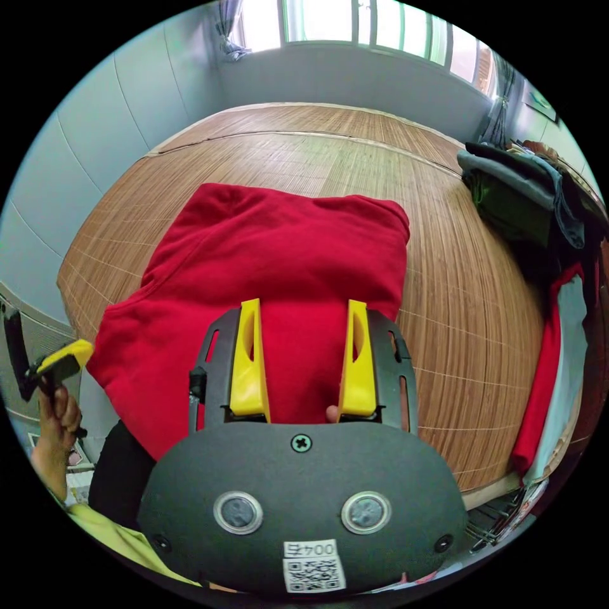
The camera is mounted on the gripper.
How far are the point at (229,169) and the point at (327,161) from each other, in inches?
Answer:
Between the point at (229,169) and the point at (327,161), the distance is 9.5 in.
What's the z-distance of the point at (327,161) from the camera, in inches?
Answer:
In camera coordinates, the point at (327,161) has a depth of 13.2 in.
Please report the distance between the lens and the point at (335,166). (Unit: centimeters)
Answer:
The depth of the point at (335,166) is 32.6 cm.
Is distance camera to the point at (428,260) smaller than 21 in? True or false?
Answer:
true
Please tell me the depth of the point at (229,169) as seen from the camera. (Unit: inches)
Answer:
Relative to the camera, the point at (229,169) sits at a depth of 13.4 in.
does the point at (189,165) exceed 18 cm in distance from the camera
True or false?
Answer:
true
